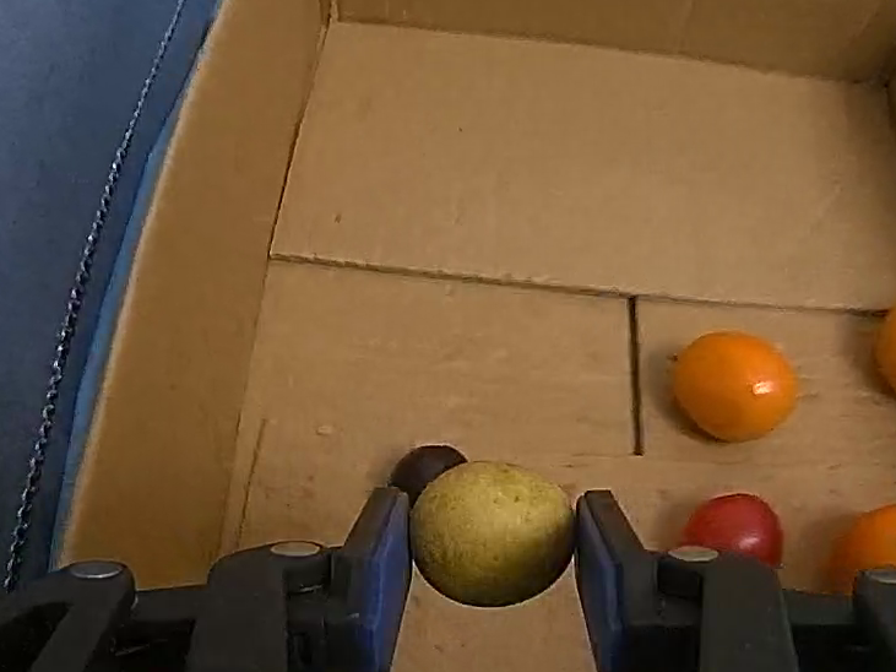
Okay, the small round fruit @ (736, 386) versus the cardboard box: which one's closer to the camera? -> the small round fruit
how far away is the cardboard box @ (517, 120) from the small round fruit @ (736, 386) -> 5.9 in
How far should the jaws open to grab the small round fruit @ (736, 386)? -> 1.6 in
